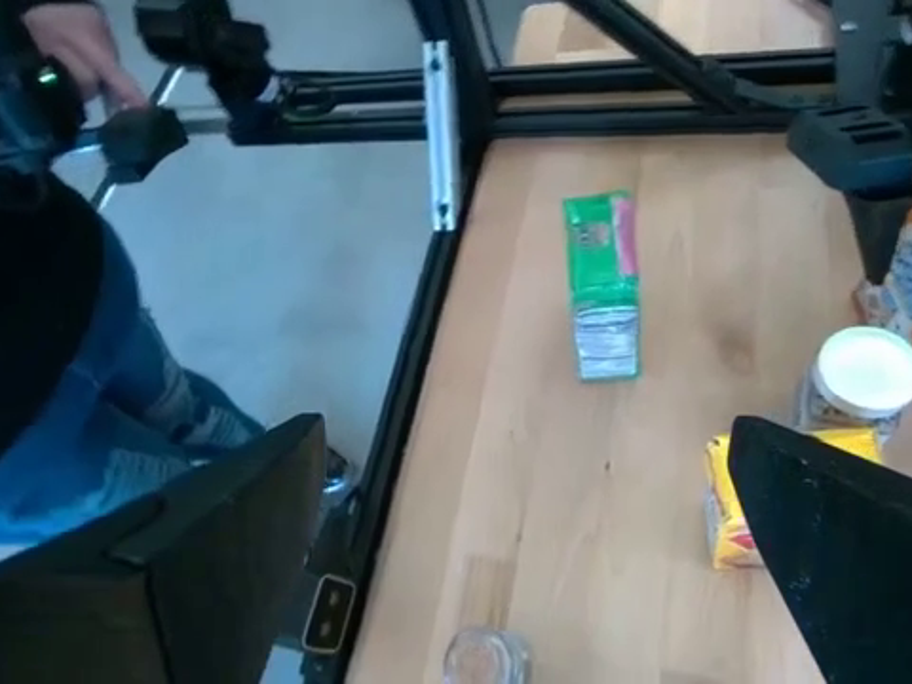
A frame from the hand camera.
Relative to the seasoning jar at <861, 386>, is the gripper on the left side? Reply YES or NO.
YES
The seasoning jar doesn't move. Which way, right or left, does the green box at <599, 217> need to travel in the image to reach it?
right
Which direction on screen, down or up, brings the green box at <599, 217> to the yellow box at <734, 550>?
down
